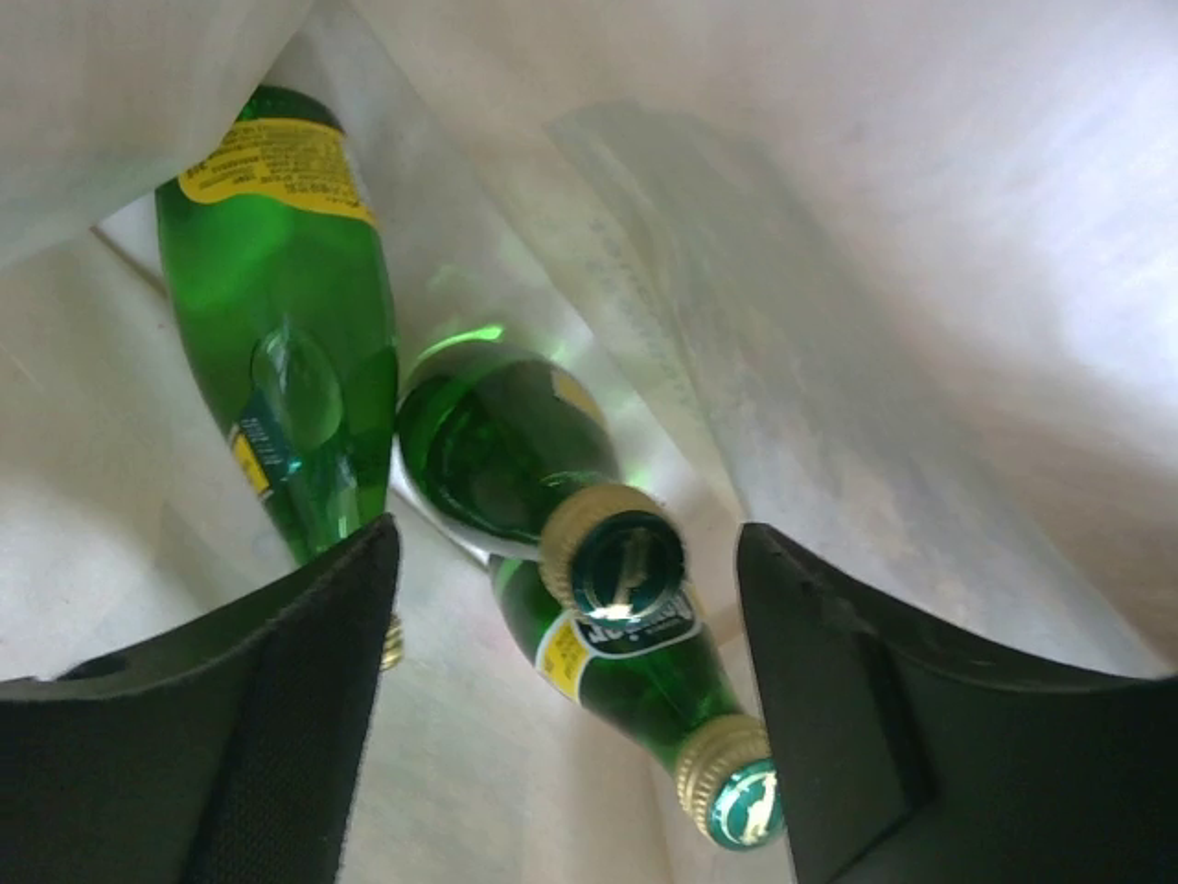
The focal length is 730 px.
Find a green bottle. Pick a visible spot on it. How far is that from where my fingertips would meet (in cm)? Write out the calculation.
Where the fingertips would meet: pixel (574, 534), depth ≈ 14.9 cm
Green bottle: pixel (277, 275), depth ≈ 21.1 cm
Ahead = object depth − fingertip depth = 21.1 − 14.9 = 6.2 cm
Right of the fingertips ≈ -8.9 cm
Down from the fingertips ≈ -6.8 cm
Straight-line distance = √(ahead² + right² + down²) = √(6.2² + (-8.9)² + (-6.8)²) = 12.8 cm
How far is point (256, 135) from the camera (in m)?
0.214
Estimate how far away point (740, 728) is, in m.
0.175
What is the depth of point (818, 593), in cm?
10.2
